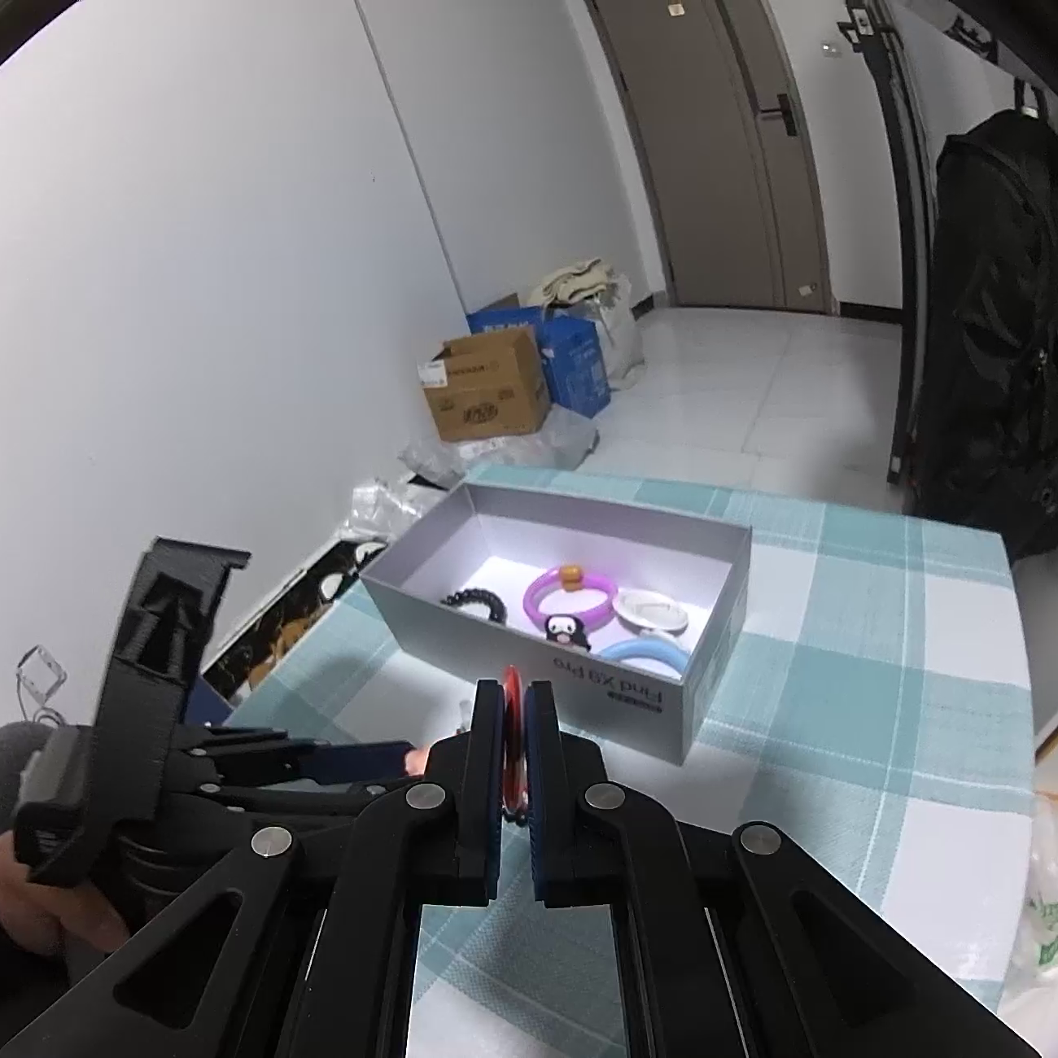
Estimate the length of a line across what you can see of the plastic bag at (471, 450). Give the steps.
Actual size ≈ 49.7 cm
Opposite edges: (403, 461), (596, 432)
Apparent size = √((596 - 403)² + (461 - 432)²) = 195 px
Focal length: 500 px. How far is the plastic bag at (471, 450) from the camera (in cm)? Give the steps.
Depth = focal length · actual size / apparent size = 500 · 49.7 / 195 = 127.4 cm
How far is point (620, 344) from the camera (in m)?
1.473
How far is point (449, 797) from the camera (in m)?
0.077
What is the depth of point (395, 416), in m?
1.195
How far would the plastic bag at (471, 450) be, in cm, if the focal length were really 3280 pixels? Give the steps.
Depth = focal length · actual size / apparent size = 3280 · 49.7 / 195 = 836.0 cm
